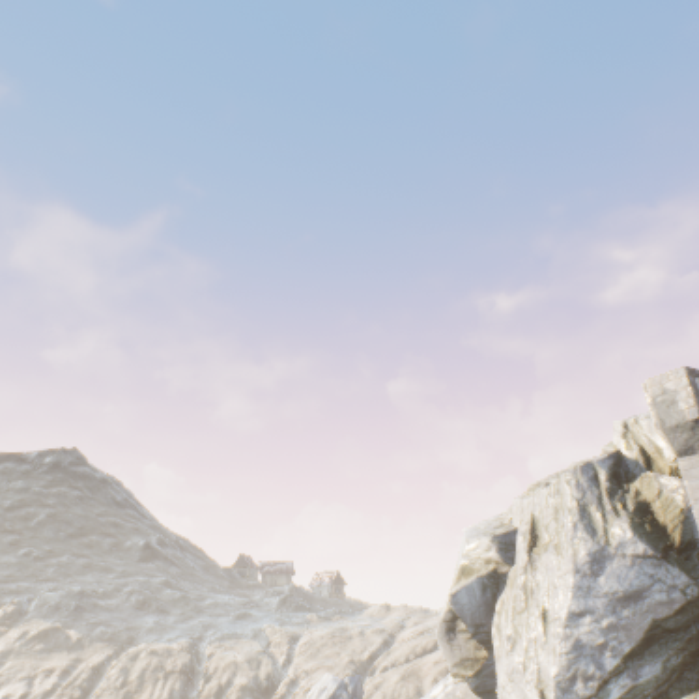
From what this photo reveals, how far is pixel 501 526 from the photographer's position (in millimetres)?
36487

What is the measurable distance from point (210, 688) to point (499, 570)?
3538cm

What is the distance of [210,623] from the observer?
77790 mm

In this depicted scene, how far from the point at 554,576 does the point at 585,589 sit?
1.94 m

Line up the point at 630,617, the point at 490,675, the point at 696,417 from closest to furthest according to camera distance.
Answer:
the point at 696,417
the point at 630,617
the point at 490,675

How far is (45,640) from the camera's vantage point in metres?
62.9

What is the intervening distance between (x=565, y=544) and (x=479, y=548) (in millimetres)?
8359

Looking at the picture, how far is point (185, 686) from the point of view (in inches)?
2205

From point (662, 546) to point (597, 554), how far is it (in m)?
2.28

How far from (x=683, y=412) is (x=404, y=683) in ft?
130

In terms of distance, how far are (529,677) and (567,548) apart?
5492 mm

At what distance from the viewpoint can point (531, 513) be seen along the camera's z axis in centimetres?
3217

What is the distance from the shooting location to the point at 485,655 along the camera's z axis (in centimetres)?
3481

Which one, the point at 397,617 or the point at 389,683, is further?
the point at 397,617

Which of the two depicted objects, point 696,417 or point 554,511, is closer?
point 696,417

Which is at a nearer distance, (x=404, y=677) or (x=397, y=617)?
(x=404, y=677)

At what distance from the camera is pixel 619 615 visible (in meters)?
24.7

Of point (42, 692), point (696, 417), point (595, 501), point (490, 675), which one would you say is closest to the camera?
point (696, 417)

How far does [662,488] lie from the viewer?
26.3 m

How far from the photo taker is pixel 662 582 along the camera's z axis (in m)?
24.3

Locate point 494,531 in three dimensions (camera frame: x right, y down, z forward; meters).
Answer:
(7.74, 10.24, 35.74)

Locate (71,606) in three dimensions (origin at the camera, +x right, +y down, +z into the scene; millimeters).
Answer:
(-35376, 32362, 72028)

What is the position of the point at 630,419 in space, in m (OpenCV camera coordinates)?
(12.71, 3.21, 30.30)
